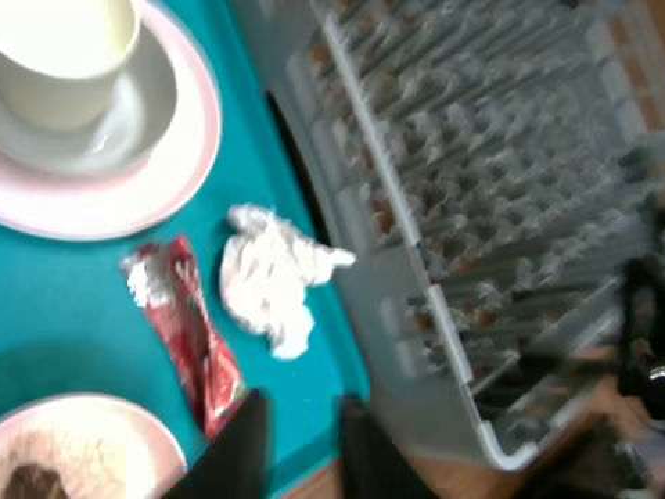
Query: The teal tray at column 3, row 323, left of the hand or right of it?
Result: Left
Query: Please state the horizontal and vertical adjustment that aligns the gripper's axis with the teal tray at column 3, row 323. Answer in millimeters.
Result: 172 mm to the left, 78 mm down
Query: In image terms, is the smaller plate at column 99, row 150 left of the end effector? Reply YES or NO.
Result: YES
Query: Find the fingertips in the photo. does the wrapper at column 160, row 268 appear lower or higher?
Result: Higher
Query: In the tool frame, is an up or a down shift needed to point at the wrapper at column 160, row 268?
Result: Down
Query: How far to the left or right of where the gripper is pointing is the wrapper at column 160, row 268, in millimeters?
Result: 93 mm to the left
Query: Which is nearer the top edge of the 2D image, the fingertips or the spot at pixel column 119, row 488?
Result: The fingertips
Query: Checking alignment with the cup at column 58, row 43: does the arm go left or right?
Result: Left
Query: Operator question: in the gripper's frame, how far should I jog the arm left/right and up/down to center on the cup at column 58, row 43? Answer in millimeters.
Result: 116 mm to the left, 67 mm up
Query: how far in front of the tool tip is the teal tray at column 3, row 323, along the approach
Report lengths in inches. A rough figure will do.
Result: ~6 in
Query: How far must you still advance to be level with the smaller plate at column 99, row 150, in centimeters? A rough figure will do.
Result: ~22 cm
